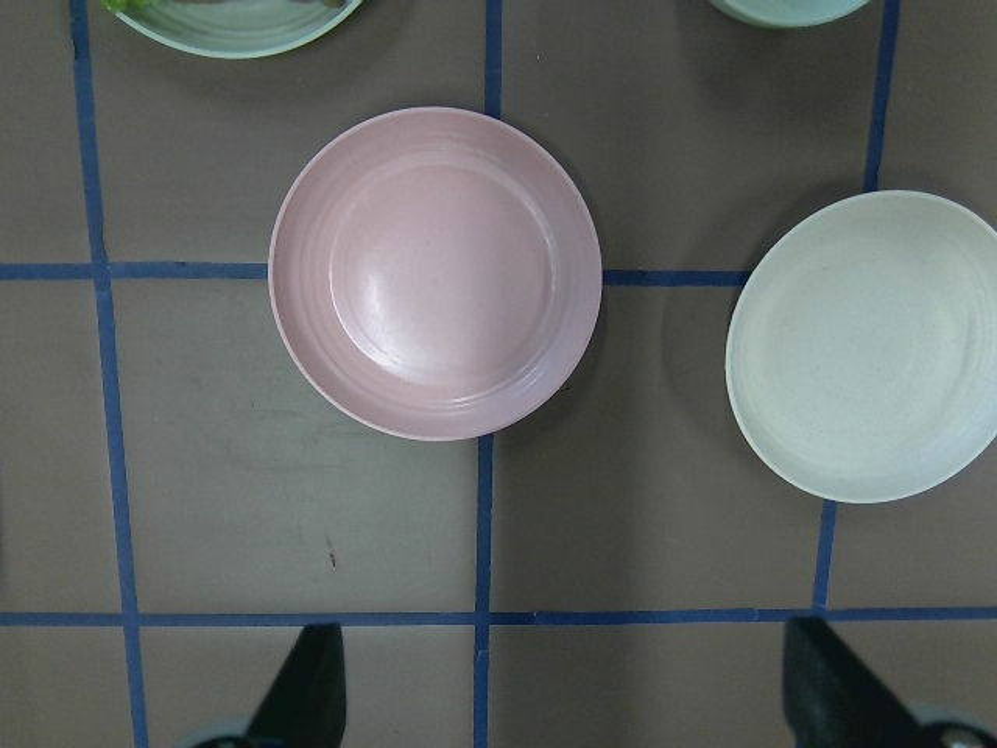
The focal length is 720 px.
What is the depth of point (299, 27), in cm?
42.0
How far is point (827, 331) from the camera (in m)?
0.475
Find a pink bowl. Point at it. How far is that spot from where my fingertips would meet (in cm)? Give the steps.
Where the fingertips would meet: at (558, 635), depth ≈ 16.0 cm
Pink bowl: at (438, 268), depth ≈ 45.8 cm
Forward = object depth − fingertip depth = 45.8 − 16.0 = 29.8 cm
Right of the fingertips ≈ -5.4 cm
Down from the fingertips ≈ -12.4 cm
Straight-line distance = √(forward² + right² + down²) = √(29.8² + (-5.4)² + (-12.4)²) = 32.7 cm
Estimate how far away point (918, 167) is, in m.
0.461
